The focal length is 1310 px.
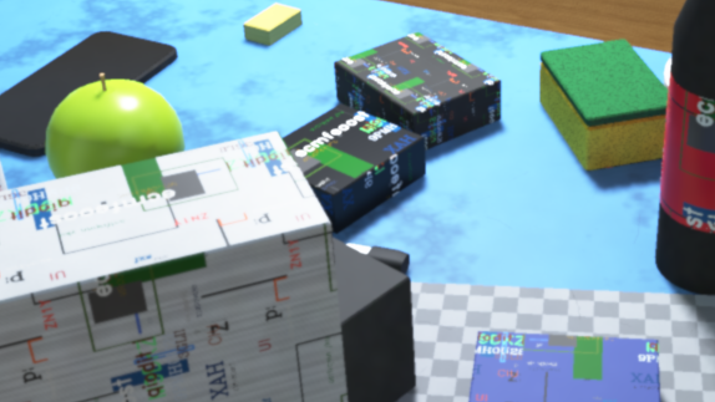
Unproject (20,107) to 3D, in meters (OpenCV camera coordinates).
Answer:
(-0.220, -0.061, 0.867)

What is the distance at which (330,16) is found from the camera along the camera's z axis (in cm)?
97.2

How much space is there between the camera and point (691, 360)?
0.63 metres

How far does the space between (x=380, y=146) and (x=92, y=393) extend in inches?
14.98

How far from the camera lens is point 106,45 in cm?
93.6

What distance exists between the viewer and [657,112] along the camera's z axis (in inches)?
29.95

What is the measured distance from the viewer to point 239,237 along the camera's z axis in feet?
1.30

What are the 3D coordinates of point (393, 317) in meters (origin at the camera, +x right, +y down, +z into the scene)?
(0.016, 0.053, 0.590)

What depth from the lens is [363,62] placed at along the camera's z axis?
2.774 ft

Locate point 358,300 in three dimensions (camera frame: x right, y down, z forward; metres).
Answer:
(0.000, 0.044, 0.576)

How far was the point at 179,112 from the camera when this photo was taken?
866mm

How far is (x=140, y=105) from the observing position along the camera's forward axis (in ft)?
2.42

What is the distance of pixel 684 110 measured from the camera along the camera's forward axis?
0.62m
